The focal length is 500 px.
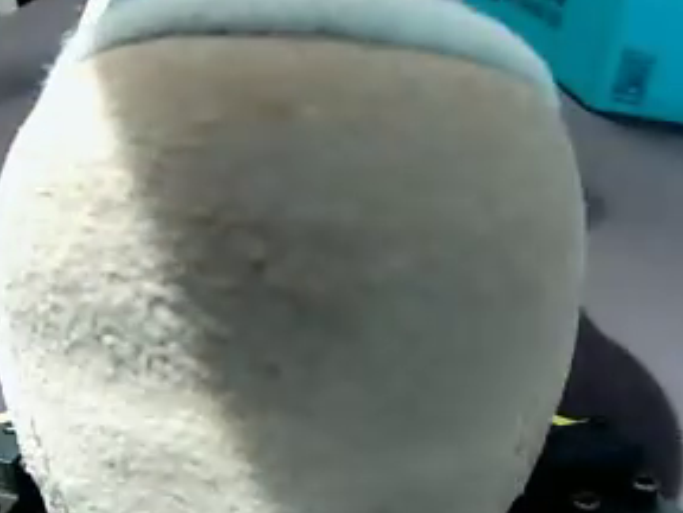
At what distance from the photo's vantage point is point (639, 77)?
35.7cm

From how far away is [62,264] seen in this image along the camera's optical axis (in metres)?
0.048

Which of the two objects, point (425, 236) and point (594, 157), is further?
point (594, 157)

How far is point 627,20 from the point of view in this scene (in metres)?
0.324

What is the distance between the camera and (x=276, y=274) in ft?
0.156

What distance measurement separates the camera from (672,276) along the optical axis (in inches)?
8.42

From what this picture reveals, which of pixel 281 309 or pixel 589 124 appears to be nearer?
pixel 281 309

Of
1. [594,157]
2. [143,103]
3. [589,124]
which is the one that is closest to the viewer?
[143,103]

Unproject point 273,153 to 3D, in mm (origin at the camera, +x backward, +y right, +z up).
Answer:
(-47, -6, 10)

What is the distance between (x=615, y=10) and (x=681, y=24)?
2.96 inches

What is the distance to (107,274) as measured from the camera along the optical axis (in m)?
0.048

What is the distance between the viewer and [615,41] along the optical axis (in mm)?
338

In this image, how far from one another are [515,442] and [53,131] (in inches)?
2.65

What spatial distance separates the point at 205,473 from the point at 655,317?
0.209 metres

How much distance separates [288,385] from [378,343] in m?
0.010

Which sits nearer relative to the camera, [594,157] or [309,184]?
[309,184]

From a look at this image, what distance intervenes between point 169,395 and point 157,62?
3.5 centimetres

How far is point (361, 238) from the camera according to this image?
1.91 inches

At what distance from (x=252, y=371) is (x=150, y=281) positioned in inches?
0.54

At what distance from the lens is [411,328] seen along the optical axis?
0.050m

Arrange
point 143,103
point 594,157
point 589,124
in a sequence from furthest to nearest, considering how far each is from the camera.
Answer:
1. point 589,124
2. point 594,157
3. point 143,103

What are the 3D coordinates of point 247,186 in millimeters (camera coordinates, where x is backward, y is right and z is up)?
(-47, -9, 7)

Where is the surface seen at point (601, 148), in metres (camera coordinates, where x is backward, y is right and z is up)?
(-0.320, 0.189, 0.073)
